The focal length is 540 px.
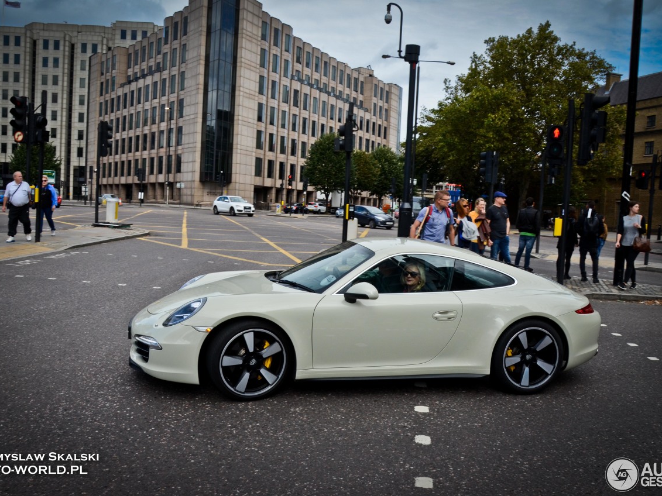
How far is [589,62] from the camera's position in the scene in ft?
146

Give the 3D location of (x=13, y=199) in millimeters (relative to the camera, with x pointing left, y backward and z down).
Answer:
(7622, -12833, -1173)

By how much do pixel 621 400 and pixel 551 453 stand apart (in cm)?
147

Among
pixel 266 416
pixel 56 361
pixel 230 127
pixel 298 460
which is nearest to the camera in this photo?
pixel 298 460

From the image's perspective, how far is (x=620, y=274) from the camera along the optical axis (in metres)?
11.0

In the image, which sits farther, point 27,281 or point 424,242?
point 27,281

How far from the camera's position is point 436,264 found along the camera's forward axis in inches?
179

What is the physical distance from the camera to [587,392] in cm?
465

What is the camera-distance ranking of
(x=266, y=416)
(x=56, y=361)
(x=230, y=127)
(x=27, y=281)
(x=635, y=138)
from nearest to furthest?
(x=266, y=416) < (x=56, y=361) < (x=27, y=281) < (x=635, y=138) < (x=230, y=127)

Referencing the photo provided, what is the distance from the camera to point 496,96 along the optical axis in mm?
41583

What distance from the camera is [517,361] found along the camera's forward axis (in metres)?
4.46

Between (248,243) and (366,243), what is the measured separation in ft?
42.2

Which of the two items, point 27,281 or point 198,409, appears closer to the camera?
point 198,409

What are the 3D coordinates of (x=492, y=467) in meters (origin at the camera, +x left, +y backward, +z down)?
(-0.93, -3.17, 1.27)

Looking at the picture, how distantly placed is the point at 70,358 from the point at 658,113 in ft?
194

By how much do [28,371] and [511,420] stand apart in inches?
148

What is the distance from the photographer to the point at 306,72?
79245 millimetres

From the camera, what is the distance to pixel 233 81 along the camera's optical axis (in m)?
66.5

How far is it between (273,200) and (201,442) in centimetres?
7209

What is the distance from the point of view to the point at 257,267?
37.8ft

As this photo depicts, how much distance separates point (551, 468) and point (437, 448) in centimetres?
65

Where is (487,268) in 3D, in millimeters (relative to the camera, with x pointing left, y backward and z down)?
(-1329, -4661, 177)

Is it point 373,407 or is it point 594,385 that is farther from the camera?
point 594,385
